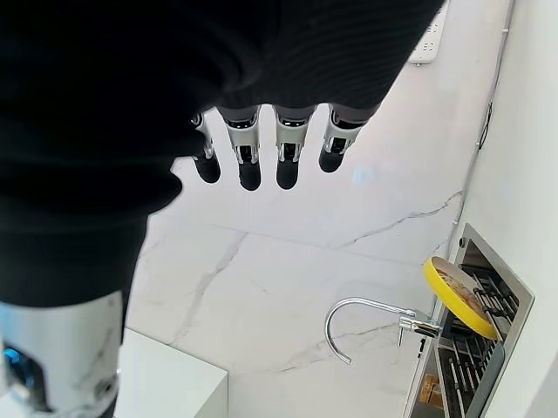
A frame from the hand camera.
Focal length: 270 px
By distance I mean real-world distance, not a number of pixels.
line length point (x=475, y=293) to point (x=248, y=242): 69.6cm.
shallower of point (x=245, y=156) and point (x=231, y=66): Point (x=231, y=66).
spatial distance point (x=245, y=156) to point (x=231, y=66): 10.0cm.
